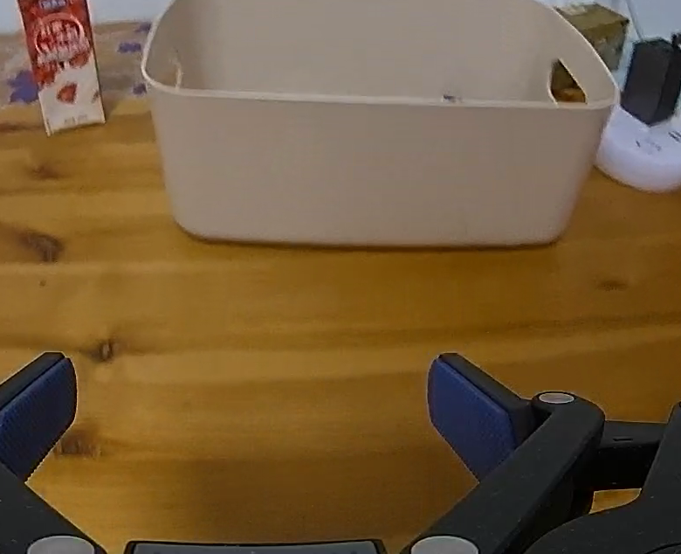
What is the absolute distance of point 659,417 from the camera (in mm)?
340

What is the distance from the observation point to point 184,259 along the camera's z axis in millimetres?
411

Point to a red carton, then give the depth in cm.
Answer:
[61,55], 47.1 cm

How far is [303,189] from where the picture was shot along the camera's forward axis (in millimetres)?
379

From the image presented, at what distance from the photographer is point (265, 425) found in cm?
32.7

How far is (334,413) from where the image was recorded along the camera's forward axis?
337 mm

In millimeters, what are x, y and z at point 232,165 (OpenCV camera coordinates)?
(-61, -64, 366)

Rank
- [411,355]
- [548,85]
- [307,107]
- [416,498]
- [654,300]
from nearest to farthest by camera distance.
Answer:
[416,498]
[307,107]
[411,355]
[654,300]
[548,85]

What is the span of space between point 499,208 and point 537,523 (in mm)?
340

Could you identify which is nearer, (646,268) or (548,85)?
(646,268)

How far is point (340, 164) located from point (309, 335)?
99mm

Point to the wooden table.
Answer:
[256, 300]

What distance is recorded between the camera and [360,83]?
21.17 inches

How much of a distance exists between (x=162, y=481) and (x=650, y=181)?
1.416 feet

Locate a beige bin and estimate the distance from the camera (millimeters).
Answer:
(378,116), 340 millimeters

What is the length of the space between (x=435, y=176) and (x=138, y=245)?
0.649ft

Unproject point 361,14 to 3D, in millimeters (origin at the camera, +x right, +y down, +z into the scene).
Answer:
(21, -211, 498)

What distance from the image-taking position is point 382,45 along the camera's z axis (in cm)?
51.6

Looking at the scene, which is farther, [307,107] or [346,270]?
[346,270]

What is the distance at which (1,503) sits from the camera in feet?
0.223
